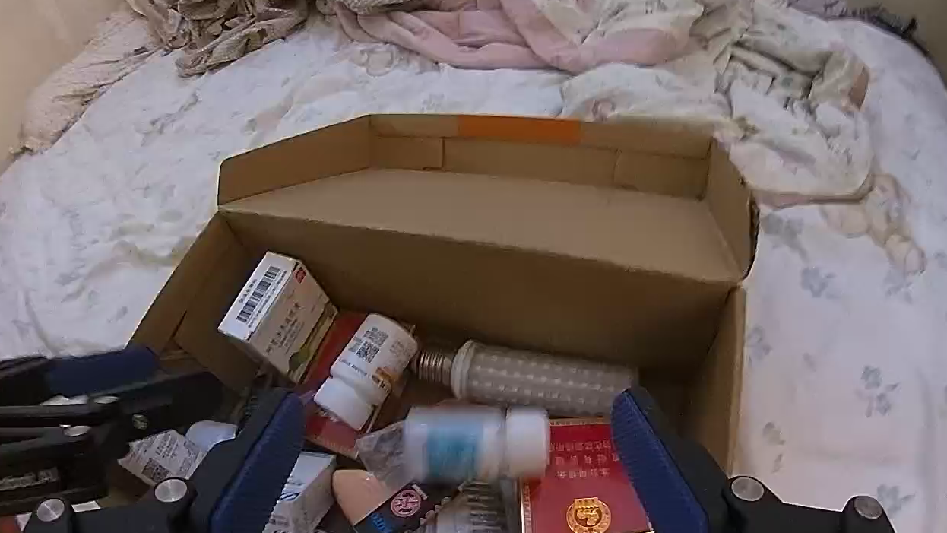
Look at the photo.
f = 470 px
grip width for the white bottle at [365, 371] (cm):
3.3
length estimate for the white bottle at [365, 371] (cm):
6.0
d(the white bottle at [365, 371], the cardboard box at [601, 241]) (cm):
13.4
